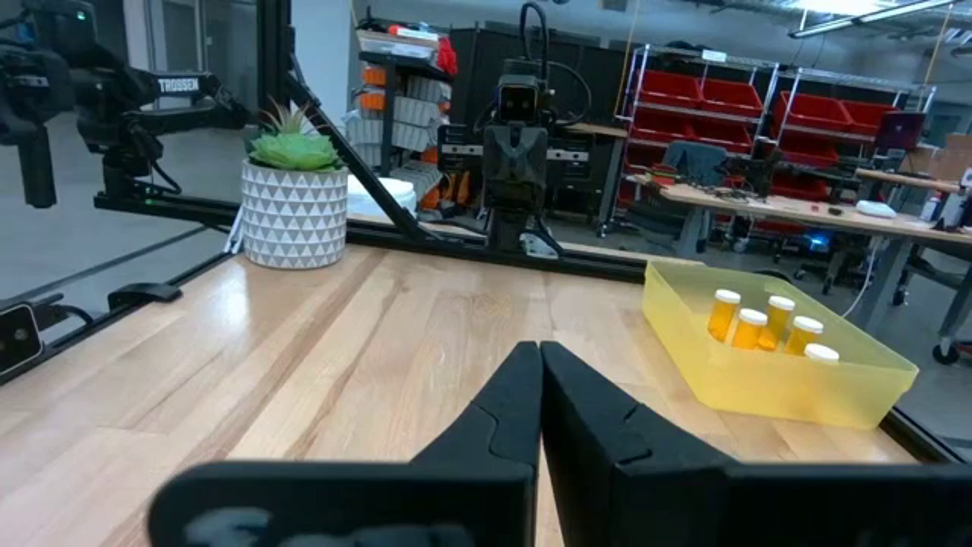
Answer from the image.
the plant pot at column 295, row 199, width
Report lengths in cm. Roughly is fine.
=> 12
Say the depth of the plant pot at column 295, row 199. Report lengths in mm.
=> 592
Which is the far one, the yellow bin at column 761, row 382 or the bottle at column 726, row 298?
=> bottle
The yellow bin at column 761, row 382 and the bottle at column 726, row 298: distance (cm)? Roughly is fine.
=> 15
